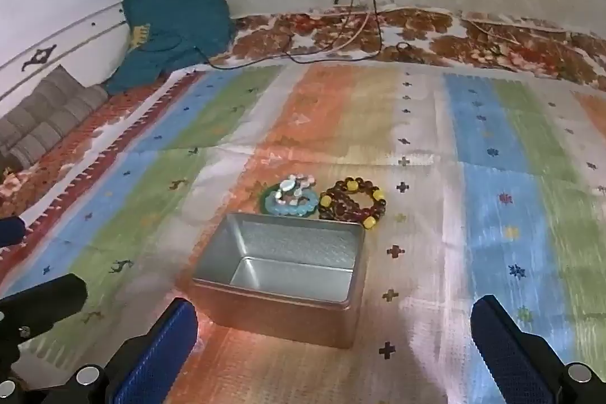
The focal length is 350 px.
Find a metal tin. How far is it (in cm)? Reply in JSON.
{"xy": [273, 276], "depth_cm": 35.6}
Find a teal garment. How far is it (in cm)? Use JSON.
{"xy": [182, 17], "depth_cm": 95.9}
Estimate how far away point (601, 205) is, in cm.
40.7
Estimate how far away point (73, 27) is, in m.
0.777
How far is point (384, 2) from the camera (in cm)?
100.4
